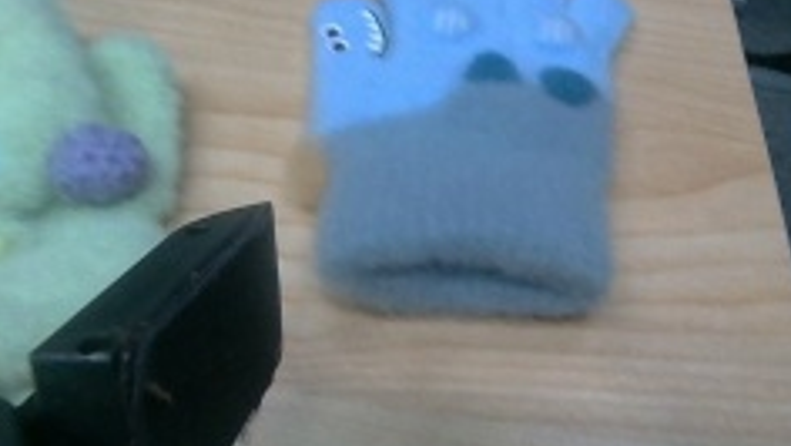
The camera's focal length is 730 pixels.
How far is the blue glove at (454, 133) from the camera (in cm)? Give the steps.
Real size ~ 7.0 cm
Endpoints: (310, 125), (614, 143)
Apparent size = sqrt((614 - 310)**2 + (143 - 125)**2) = 305 px
Distance from the camera = focal length * real size / apparent size = 730 * 7.0 / 305 = 16.8 cm
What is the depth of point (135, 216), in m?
0.14
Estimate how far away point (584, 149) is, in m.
0.16
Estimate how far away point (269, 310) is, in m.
0.09
